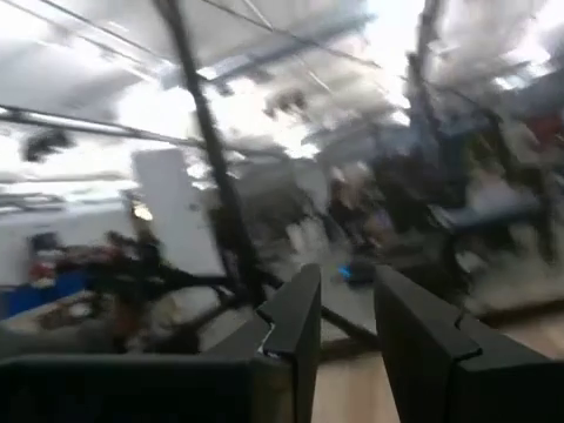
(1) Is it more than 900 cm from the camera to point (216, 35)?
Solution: no
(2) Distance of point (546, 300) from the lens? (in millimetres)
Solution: 720 mm
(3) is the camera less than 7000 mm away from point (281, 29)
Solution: yes
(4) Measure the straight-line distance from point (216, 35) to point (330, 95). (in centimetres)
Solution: 132.5 cm
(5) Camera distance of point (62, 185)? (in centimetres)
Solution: 454.4 cm
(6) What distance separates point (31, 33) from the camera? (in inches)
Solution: 119.6 in
